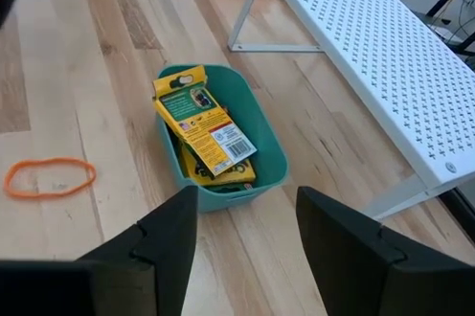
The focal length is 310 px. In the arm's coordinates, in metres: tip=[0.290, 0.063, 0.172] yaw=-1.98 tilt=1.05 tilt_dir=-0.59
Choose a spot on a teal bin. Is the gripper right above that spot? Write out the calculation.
Teal bin: at (228, 85)
Spot straight below the gripper: (161, 306)
Offset right in the image ≈ 0.043 m
Offset up in the image ≈ 0.226 m
Image right, in the arm's axes = (cos(yaw), sin(yaw)) = (cos(-1.98), sin(-1.98)) = (-0.398, -0.917)
Image up, in the arm's axes = (-sin(yaw), cos(yaw)) = (0.917, -0.398)
Move = offset right × image right + offset up × image up = 0.043 × (-0.398, -0.917) + 0.226 × (0.917, -0.398) = (0.190, -0.129) m
Goal = tip + move = (0.290, 0.063) + (0.190, -0.129) = (0.480, -0.066) m
Length of the move = √(0.190² + (-0.129)²) = 0.230 m
Lined up (within 0.02 m)? 0.230 ≥ 0.02, so no
